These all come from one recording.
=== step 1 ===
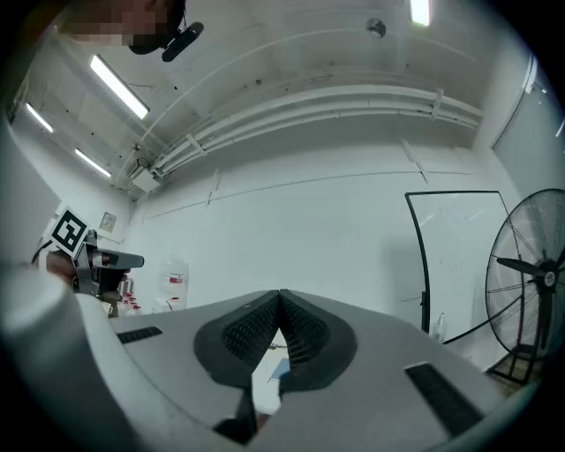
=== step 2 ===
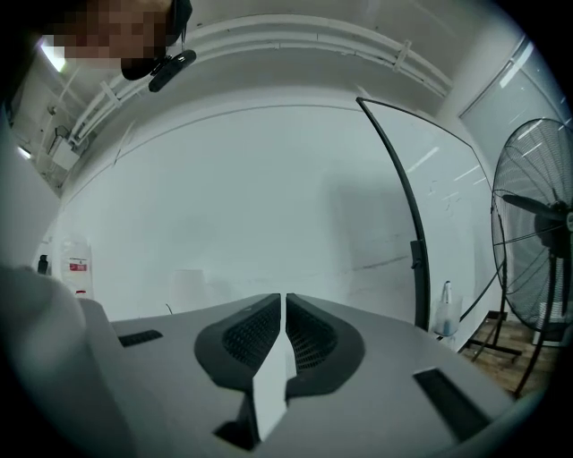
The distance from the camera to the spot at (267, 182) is 0.62 m.
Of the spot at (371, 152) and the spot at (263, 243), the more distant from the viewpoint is the spot at (371, 152).
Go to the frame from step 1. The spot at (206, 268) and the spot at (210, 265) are 0.08 m apart.
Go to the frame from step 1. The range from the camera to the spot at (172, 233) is 1.78 m.
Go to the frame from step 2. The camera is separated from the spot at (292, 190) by 0.61 m.
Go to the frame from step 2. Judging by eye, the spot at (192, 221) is 0.57 m from the camera.
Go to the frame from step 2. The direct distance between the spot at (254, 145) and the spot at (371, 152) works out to 0.71 m.
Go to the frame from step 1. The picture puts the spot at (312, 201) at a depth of 1.21 m.
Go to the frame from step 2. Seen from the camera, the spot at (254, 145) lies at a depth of 0.69 m.
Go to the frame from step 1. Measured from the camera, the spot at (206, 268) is 1.29 m away.
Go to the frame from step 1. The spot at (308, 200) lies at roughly 1.22 m from the camera.
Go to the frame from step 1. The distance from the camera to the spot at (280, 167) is 1.55 m.
